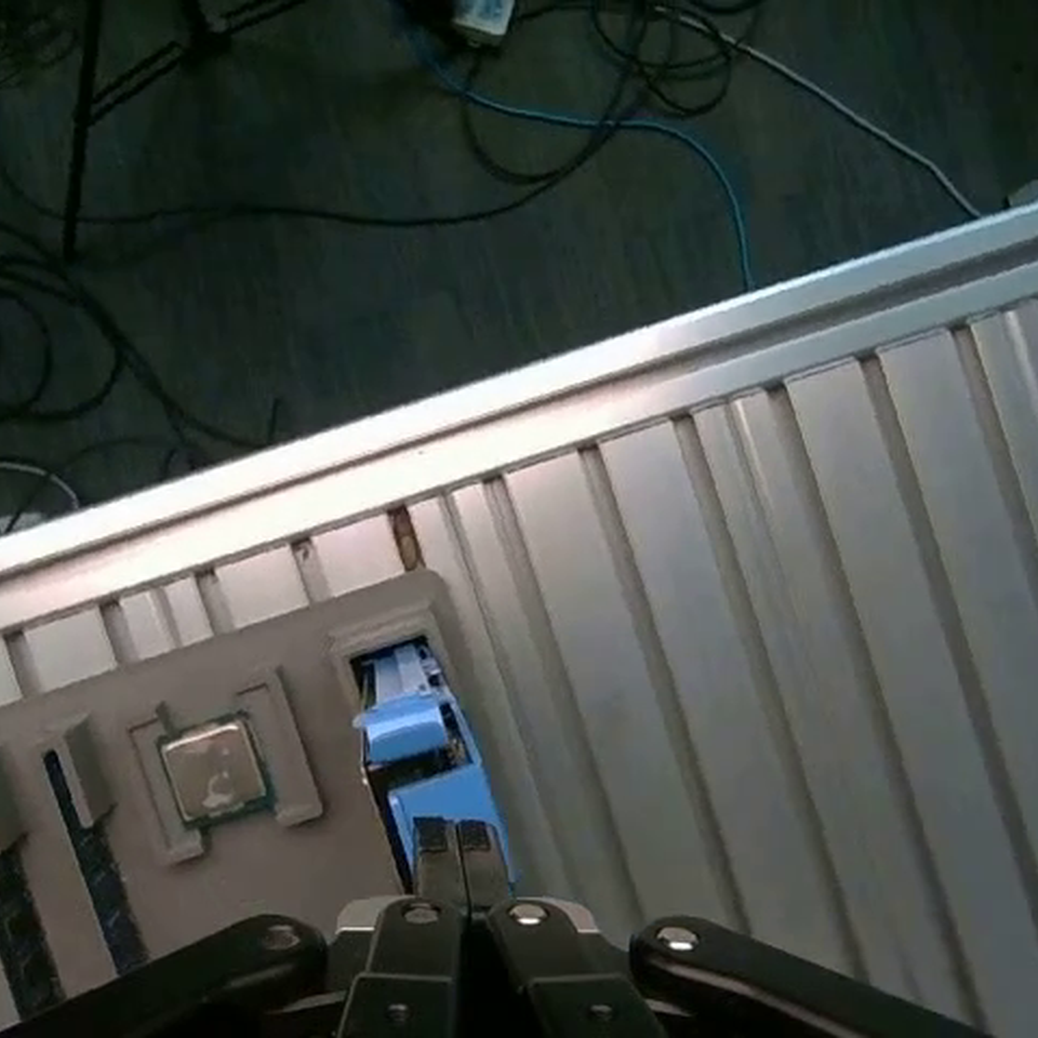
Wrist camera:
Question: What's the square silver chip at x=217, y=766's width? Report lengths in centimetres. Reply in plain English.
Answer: To grasp the square silver chip at x=217, y=766, the gripper must open about 3.4 cm.

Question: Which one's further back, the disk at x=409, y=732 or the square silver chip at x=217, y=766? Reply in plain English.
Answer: From the camera's viewpoint, the farther of the disk at x=409, y=732 and the square silver chip at x=217, y=766 is the square silver chip.

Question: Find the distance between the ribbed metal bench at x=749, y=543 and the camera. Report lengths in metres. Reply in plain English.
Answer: Seen from the camera, the ribbed metal bench at x=749, y=543 lies at a depth of 0.343 m.

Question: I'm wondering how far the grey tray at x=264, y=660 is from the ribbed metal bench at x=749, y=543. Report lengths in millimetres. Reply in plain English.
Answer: A string stretched from the ribbed metal bench at x=749, y=543 to the grey tray at x=264, y=660 would measure 198 mm.

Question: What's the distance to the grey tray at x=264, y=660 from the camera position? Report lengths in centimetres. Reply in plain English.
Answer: In camera coordinates, the grey tray at x=264, y=660 has a depth of 33.0 cm.

